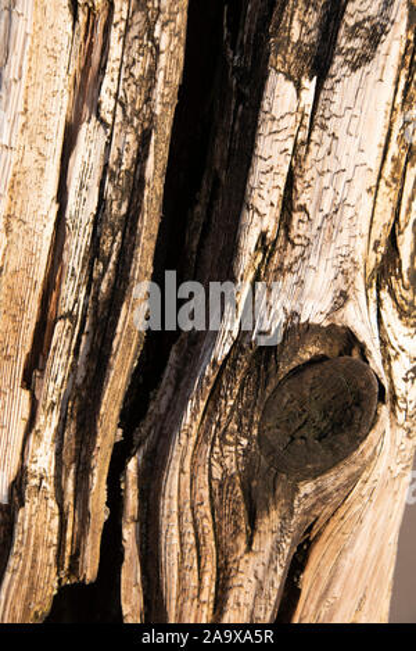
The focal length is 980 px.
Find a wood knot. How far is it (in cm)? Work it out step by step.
Pixel: (318, 417)
Edges: (269, 464), (368, 365)
Span in the image = √((368 - 269)² + (464 - 365)²) = 140 px
Actual span ≈ 4.9 cm
Depth = focal length × actual span / span in the image = 980 × 4.9 / 140 = 34.3 cm
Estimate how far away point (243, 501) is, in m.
0.354
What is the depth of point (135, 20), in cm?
33.4
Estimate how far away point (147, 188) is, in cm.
34.0
